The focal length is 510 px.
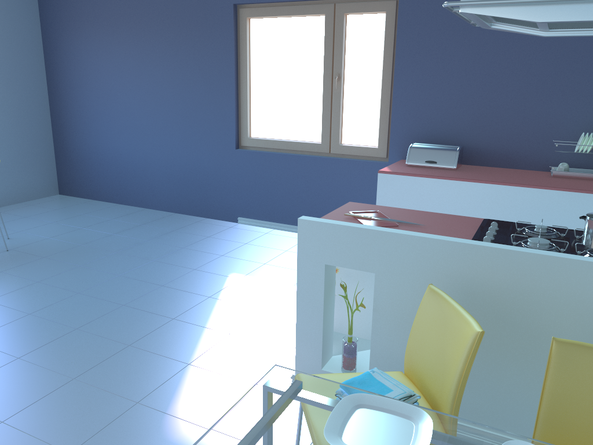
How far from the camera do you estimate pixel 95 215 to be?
203 inches

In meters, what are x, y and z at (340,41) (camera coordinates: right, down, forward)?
(0.36, -1.46, 4.16)

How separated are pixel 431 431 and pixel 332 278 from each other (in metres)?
1.13

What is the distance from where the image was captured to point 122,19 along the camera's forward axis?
16.5ft

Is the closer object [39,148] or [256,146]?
[256,146]

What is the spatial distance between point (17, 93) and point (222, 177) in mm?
2460

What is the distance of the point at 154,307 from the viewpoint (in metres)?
3.14

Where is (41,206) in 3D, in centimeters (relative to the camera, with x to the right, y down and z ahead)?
(-272, -17, 549)

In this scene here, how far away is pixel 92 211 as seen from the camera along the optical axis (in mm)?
5314

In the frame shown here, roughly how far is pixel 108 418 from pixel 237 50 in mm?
3438

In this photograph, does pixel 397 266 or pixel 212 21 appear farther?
pixel 212 21

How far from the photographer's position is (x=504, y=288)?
1.82m

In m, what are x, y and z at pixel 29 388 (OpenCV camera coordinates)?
(-1.20, 0.74, 2.30)

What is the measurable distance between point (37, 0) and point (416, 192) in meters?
4.62

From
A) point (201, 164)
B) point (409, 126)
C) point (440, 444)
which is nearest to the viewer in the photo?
point (440, 444)

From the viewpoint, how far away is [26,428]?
204cm

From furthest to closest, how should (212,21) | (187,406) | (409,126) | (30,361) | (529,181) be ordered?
(212,21)
(409,126)
(529,181)
(30,361)
(187,406)

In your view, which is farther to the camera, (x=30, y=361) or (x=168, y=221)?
(x=168, y=221)

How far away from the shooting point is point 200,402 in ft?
7.31

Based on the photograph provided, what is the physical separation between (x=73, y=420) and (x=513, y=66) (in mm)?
3432

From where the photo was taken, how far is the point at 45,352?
8.56ft

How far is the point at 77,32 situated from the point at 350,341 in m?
4.72

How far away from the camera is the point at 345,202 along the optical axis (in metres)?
4.42
